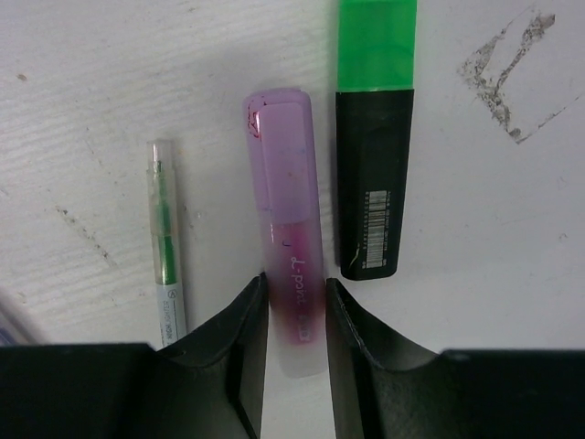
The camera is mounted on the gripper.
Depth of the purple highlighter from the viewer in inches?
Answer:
4.6 inches
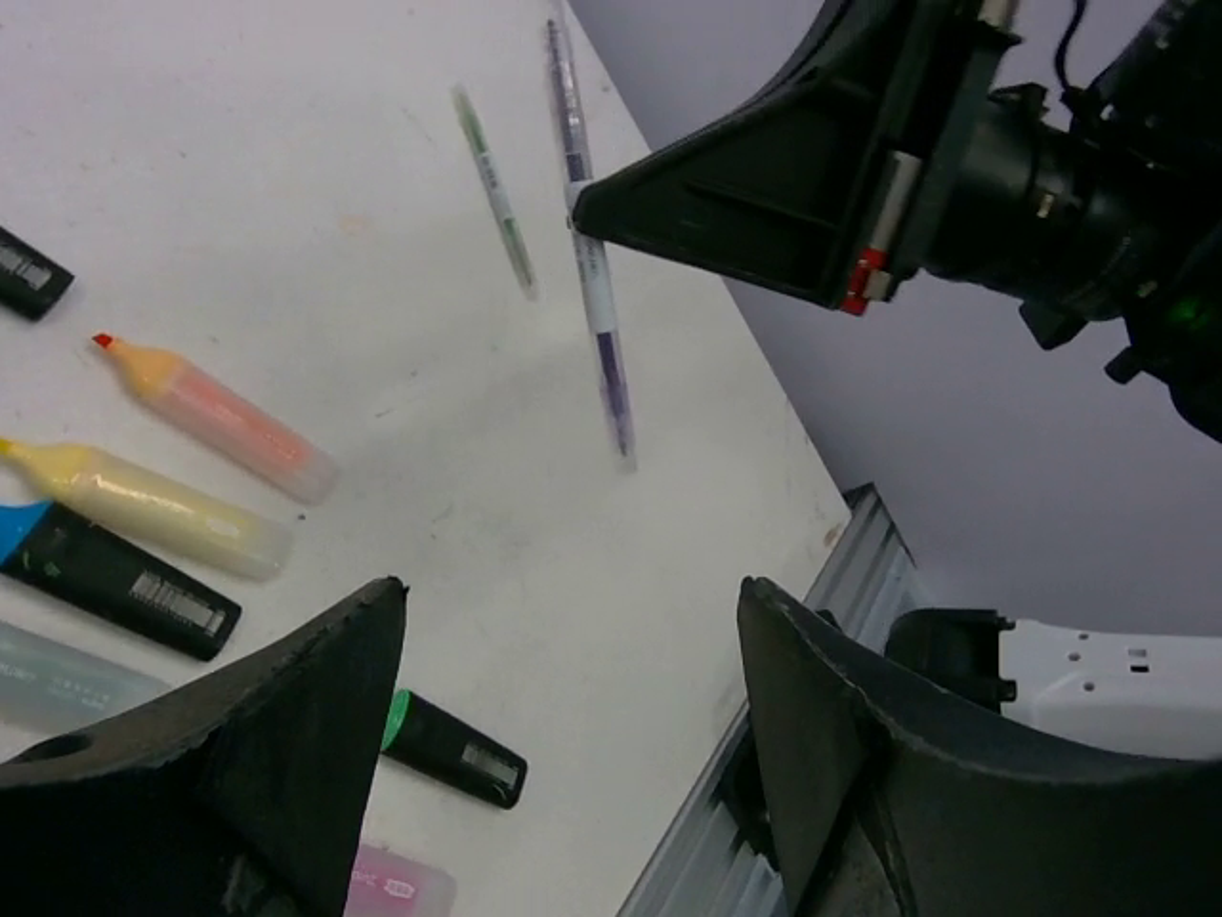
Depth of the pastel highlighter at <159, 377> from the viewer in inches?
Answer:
11.4 inches
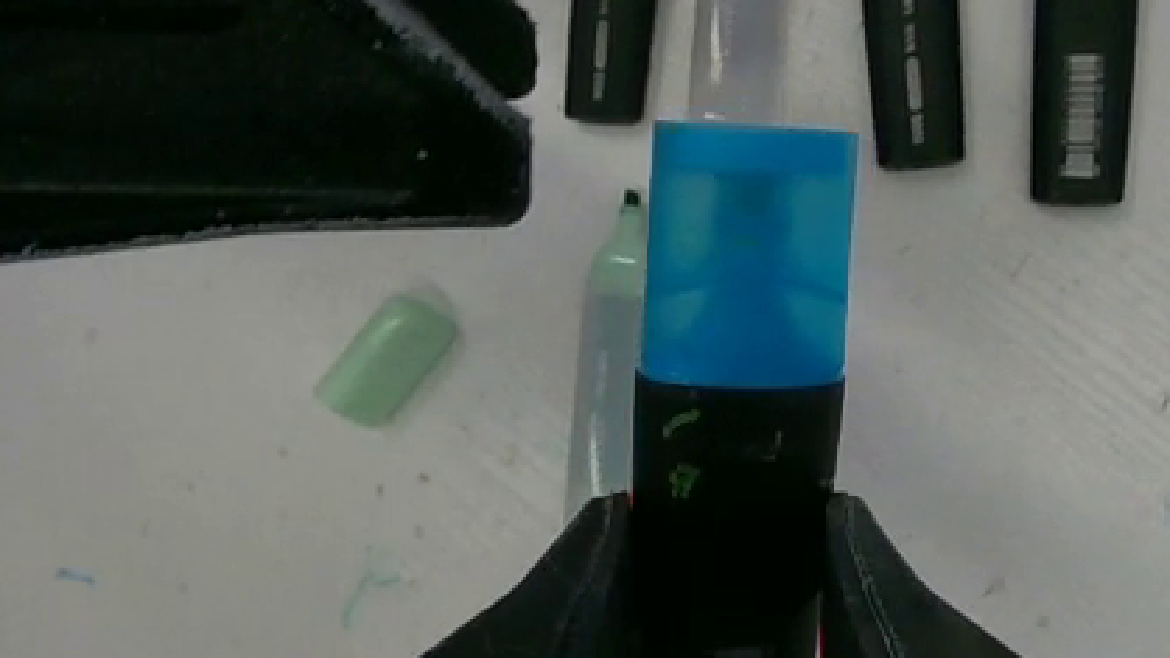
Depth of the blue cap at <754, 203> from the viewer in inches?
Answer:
5.2 inches
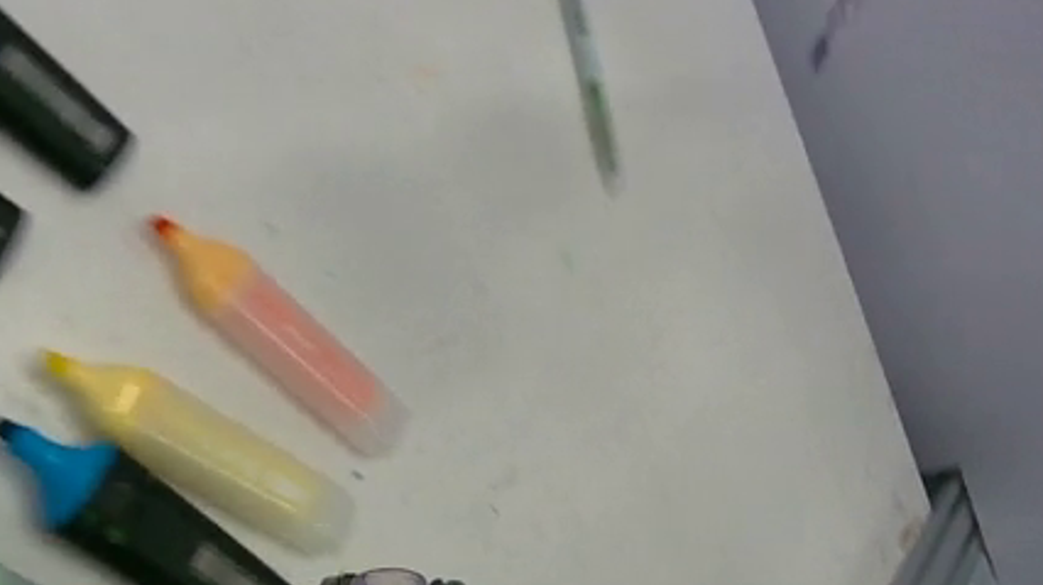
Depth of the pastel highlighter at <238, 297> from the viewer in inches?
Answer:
11.2 inches
